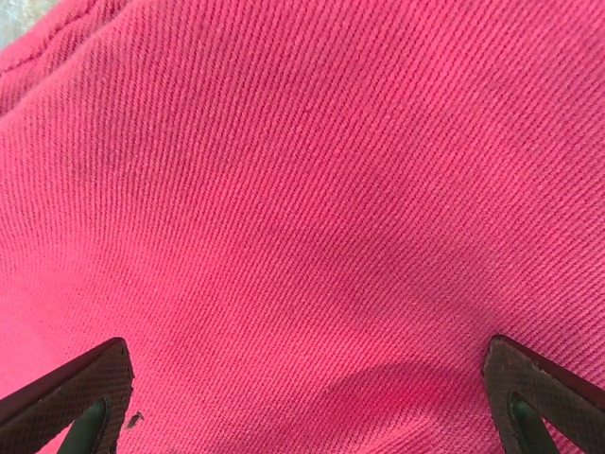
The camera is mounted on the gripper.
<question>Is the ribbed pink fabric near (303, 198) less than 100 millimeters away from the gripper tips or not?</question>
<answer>Yes</answer>
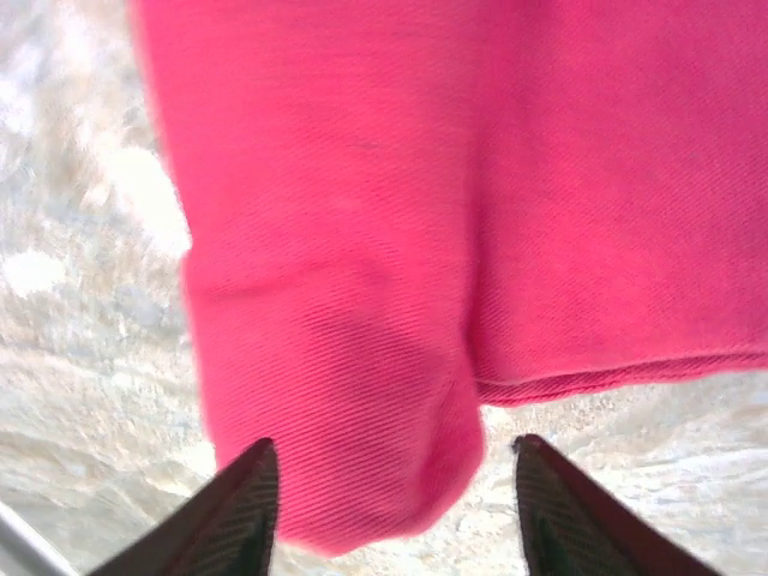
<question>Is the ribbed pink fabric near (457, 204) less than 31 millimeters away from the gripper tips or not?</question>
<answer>No</answer>
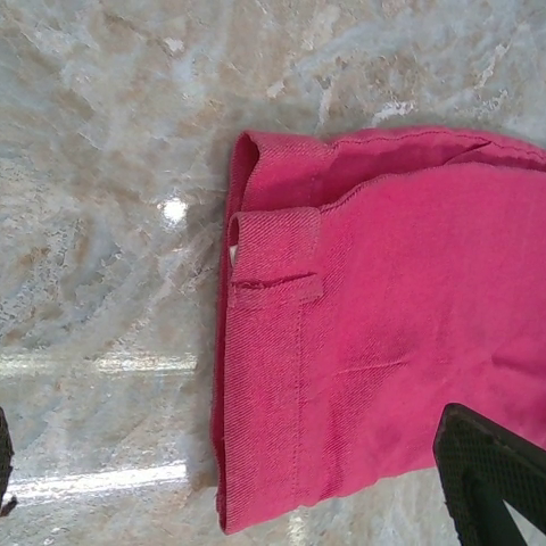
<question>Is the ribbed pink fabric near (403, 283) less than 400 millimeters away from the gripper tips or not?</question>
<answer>Yes</answer>
